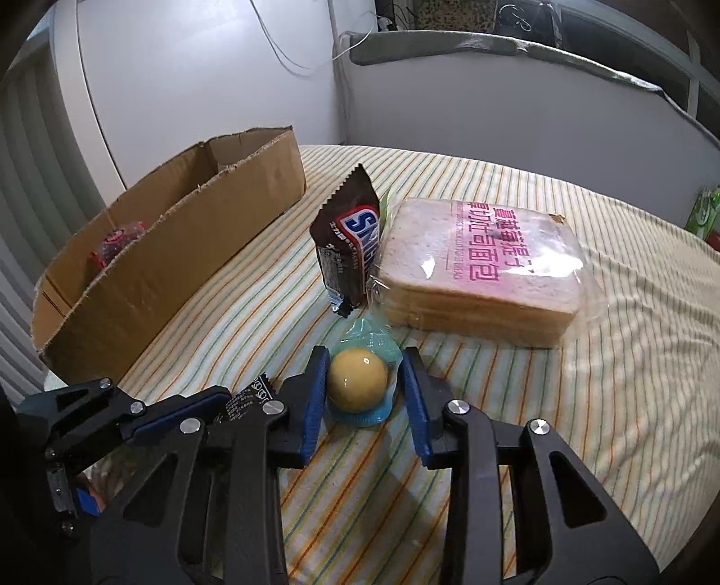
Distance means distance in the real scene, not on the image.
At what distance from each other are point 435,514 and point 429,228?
0.128 metres

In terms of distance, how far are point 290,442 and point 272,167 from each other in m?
0.183

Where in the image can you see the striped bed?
[608, 360]

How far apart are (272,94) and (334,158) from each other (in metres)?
0.318

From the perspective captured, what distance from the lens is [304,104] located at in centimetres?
53.2

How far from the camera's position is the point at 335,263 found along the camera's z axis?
118 mm

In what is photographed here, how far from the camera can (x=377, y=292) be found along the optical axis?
0.401 feet

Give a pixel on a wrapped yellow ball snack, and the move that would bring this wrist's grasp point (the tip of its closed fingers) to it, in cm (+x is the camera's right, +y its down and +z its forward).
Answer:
(358, 381), offset (-0.2, 0.0, -2.9)

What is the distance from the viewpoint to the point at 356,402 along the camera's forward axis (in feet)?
0.325

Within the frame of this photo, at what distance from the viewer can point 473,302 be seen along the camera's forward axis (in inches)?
4.21

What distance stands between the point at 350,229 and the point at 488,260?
63 millimetres

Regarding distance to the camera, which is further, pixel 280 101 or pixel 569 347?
pixel 280 101

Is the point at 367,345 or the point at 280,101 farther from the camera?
the point at 280,101

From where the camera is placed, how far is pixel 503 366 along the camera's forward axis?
112mm

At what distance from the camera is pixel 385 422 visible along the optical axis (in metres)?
0.103

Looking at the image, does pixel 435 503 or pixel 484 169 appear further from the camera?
pixel 484 169

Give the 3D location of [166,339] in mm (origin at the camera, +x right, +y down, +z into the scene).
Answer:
(-123, 34, 142)

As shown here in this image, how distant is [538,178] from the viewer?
0.228m

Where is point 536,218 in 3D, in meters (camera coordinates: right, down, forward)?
(0.098, -0.037, 0.130)

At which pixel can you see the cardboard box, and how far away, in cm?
[180, 252], 13.9 cm
